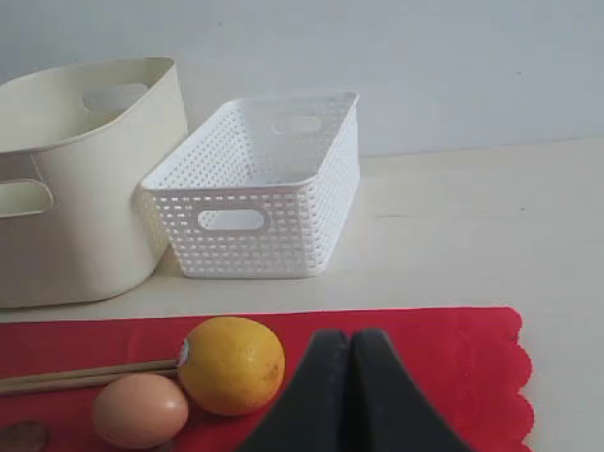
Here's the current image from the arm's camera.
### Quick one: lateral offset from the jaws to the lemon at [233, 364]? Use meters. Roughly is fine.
0.06 m left

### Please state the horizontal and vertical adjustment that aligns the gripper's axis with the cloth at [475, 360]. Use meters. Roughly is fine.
0.08 m right / 0.16 m down

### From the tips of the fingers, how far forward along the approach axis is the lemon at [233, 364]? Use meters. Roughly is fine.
Approx. 0.20 m

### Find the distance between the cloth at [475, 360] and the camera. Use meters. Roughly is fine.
Approx. 0.39 m

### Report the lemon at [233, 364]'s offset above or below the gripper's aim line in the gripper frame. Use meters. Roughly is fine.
0.14 m down

